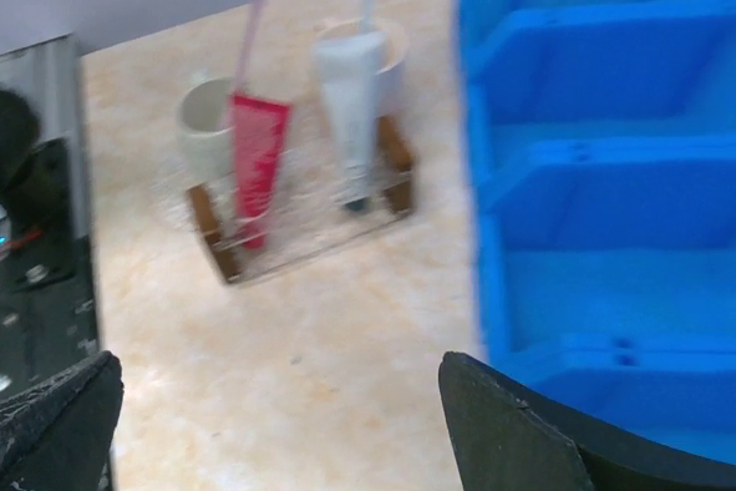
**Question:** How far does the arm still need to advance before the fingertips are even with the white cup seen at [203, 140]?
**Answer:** 32.6 centimeters

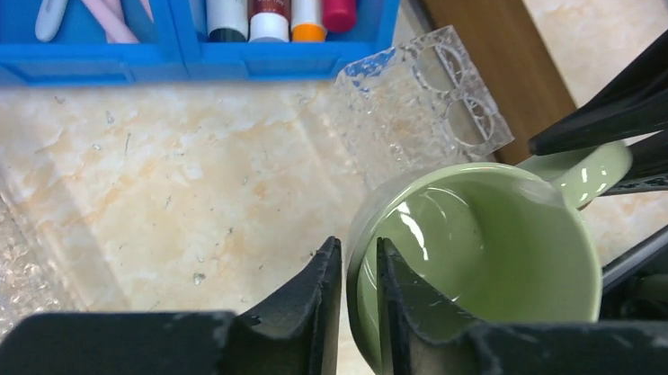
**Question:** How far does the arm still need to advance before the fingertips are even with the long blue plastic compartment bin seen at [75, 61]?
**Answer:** 15.3 centimeters

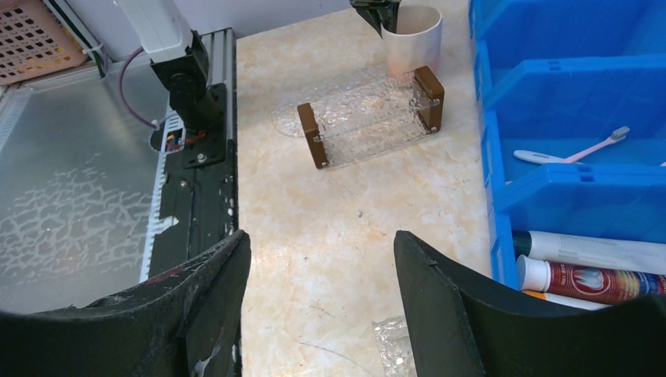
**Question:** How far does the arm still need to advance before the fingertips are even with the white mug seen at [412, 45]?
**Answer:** 38.6 centimeters

